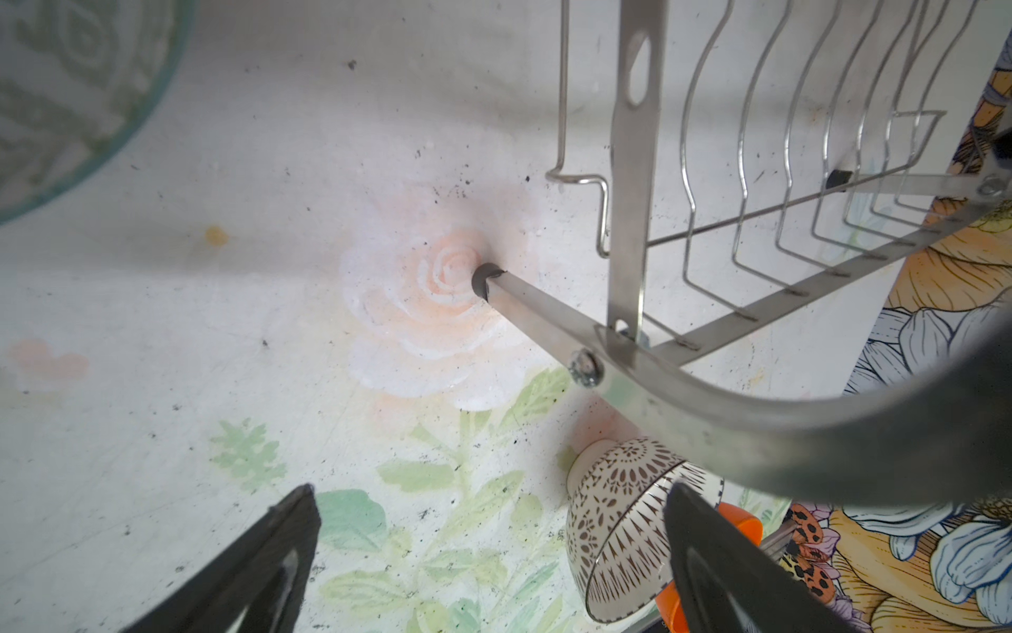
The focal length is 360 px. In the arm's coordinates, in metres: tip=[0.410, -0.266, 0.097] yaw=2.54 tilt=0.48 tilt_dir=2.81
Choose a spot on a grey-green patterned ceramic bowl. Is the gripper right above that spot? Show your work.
Grey-green patterned ceramic bowl: pixel (89, 56)
Going straight down, the gripper lands at: (409, 364)
Error right in the picture ~ -0.073 m
Error up in the picture ~ 0.104 m
Picture right, in the arm's axes = (cos(yaw), sin(yaw)) = (cos(2.54), sin(2.54)) = (-0.824, 0.566)
Picture up, in the arm's axes = (-sin(yaw), cos(yaw)) = (-0.566, -0.824)
Move = error right * picture right + error up * picture up = -0.073 * (-0.824, 0.566) + 0.104 * (-0.566, -0.824) = (0.001, -0.127) m
Target = tip + move = (0.410, -0.266) + (0.001, -0.127) = (0.411, -0.393) m
Length of the move = sqrt(0.001**2 + (-0.127)**2) = 0.127 m
Lined up (within 0.02 m)? 0.127 >= 0.02, so no
